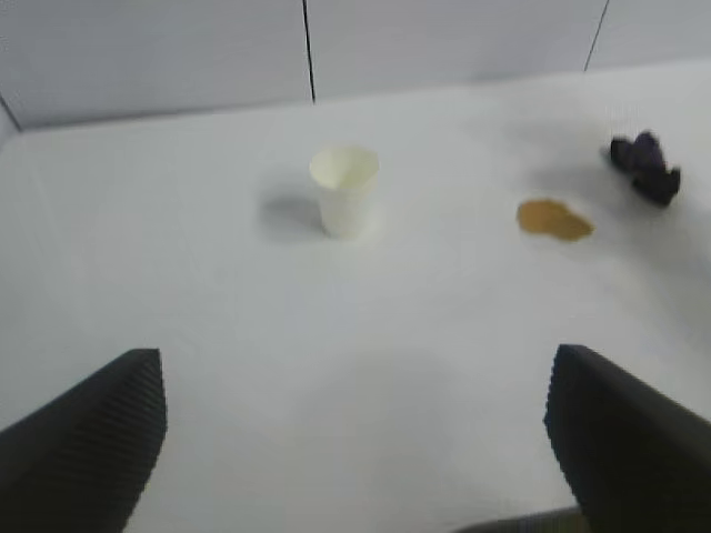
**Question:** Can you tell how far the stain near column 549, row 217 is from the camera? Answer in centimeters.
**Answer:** About 62.3 centimeters

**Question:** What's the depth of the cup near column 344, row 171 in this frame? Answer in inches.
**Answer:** About 23.3 inches

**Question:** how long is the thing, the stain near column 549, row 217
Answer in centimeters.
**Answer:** About 8.0 centimeters

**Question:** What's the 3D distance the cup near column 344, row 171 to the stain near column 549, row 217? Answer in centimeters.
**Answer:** About 22.7 centimeters

